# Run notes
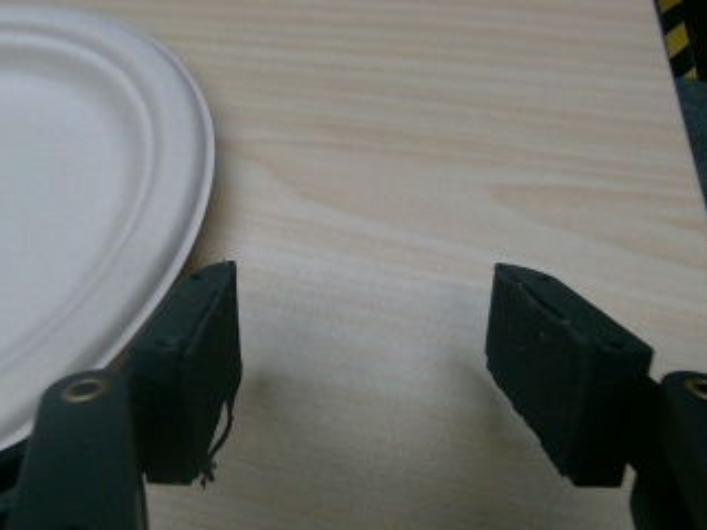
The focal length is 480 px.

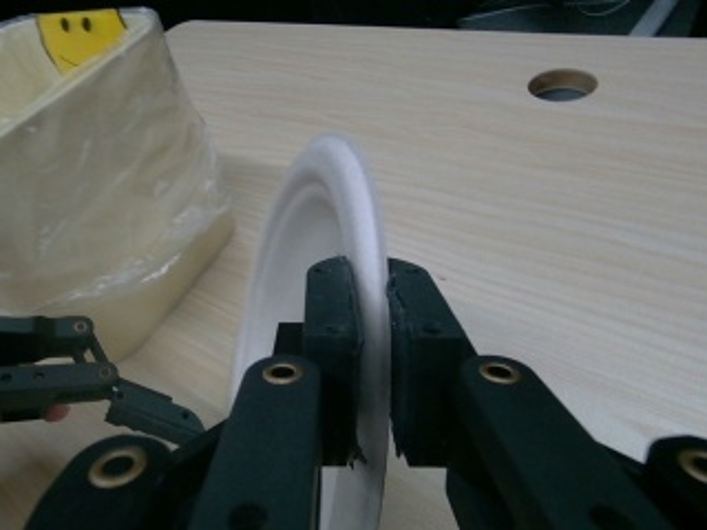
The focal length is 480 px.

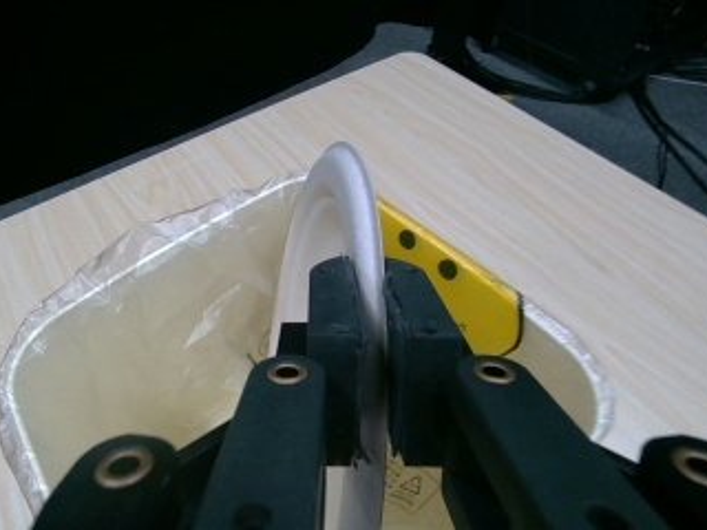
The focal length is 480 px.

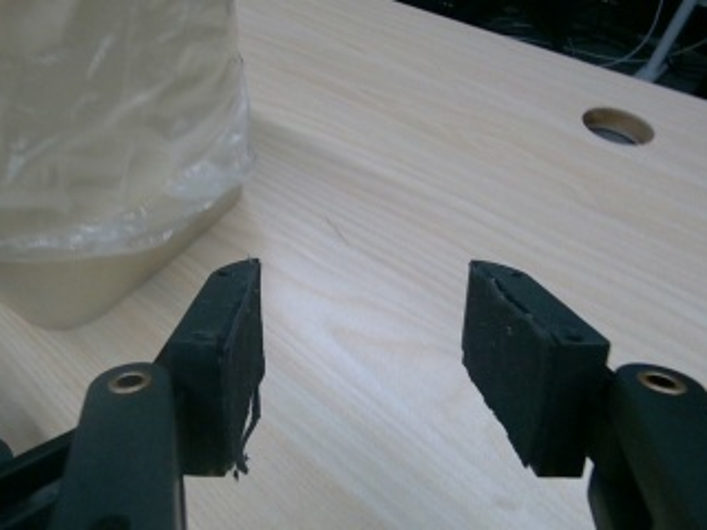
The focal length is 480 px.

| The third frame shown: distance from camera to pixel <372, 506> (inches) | 3.5 |
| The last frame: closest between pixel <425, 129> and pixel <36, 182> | pixel <36, 182> |
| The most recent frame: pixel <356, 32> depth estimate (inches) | 17.3 |
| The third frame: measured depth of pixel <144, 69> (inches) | 42.1 |
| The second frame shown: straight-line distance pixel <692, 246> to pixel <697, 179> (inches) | 2.2 |
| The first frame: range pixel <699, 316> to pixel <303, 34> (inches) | 6.0 |
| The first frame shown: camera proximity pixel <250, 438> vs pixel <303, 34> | pixel <250, 438> |
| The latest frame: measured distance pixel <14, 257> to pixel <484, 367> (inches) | 6.4 |
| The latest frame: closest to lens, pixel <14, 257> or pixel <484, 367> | pixel <484, 367> |
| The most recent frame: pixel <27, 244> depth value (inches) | 6.5 |
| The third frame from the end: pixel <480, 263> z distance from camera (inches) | 11.0 |
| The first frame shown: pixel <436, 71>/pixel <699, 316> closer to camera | pixel <699, 316> |
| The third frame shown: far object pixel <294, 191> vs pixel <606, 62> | pixel <606, 62> |
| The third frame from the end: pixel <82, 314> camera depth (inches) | 9.5 |
